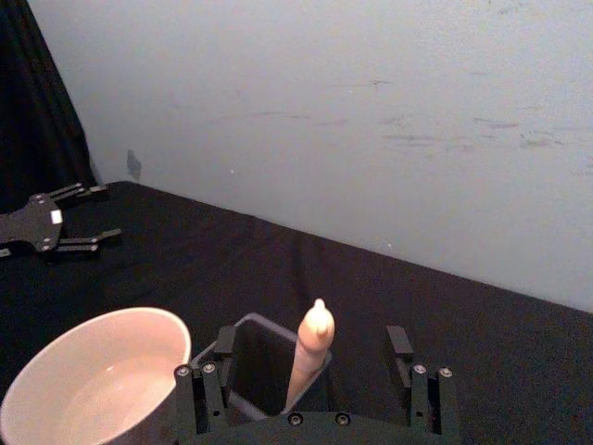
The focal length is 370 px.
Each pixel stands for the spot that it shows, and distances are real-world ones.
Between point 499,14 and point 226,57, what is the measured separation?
34.5 cm

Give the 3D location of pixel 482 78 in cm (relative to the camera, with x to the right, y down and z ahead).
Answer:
(17.4, -13.4, 33.6)

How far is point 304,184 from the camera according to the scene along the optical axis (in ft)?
1.748

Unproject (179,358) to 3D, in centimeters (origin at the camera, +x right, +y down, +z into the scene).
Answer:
(-9.7, 11.4, 30.6)

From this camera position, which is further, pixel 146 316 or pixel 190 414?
pixel 146 316

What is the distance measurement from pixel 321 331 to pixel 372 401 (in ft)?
0.656

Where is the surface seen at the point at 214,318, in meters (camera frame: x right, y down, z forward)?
(-0.092, 0.110, 0.419)

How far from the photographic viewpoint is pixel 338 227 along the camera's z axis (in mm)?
528

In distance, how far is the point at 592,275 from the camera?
35.3cm

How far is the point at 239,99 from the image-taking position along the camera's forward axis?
1.758 feet

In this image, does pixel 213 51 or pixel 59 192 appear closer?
pixel 59 192

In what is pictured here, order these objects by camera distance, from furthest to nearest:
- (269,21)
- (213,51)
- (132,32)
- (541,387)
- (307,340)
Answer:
(132,32) → (213,51) → (269,21) → (541,387) → (307,340)

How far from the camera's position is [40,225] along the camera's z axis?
0.366 m

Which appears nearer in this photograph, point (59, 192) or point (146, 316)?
point (146, 316)

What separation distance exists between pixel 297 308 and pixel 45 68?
2.716 feet

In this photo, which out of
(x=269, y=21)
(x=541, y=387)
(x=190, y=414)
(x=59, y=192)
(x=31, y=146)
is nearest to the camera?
(x=190, y=414)

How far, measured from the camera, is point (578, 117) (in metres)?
0.306

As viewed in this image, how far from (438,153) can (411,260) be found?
0.148 m

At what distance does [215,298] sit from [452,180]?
1.014ft

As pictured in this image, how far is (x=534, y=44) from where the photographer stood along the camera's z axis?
30.2 cm

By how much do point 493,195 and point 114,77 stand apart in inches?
27.62

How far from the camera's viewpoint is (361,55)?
1.300ft

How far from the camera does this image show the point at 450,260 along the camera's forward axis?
440 millimetres
